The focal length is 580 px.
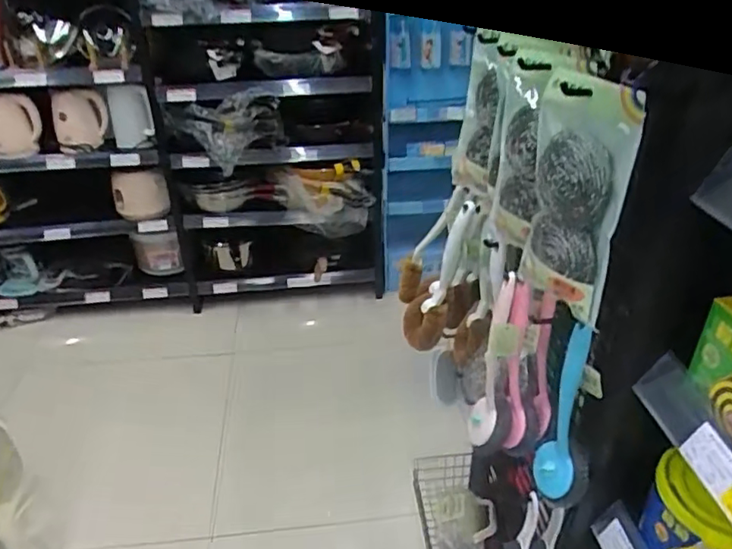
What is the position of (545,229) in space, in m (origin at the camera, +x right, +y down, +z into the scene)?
(0.192, -0.048, 0.621)

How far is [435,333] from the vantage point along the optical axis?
1000mm

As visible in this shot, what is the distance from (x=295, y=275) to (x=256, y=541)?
1.179 m

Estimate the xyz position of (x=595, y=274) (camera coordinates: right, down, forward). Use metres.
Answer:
(0.233, 0.000, 0.588)

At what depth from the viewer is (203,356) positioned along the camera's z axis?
261.1 cm

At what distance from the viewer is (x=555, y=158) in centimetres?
58.8

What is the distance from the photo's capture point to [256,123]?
2527 millimetres

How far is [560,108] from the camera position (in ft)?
1.869

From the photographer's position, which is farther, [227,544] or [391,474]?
[227,544]

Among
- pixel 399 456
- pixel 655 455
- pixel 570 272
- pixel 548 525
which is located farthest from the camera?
pixel 399 456

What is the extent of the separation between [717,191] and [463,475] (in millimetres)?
1080

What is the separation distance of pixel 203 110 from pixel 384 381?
5.135 ft

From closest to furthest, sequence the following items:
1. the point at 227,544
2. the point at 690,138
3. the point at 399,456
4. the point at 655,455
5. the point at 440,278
the point at 690,138 < the point at 655,455 < the point at 440,278 < the point at 399,456 < the point at 227,544

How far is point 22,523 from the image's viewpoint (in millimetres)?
1467

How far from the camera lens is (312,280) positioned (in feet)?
9.076

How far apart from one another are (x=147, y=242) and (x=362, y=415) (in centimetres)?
135.9

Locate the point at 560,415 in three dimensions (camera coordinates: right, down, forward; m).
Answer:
(0.264, 0.192, 0.785)

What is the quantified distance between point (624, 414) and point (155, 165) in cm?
251.5

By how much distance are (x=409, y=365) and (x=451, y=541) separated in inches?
27.67

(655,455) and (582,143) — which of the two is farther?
(655,455)

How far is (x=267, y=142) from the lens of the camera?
8.349 ft

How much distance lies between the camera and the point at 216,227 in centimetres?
269.8

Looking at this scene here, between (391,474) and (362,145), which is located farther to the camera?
(362,145)
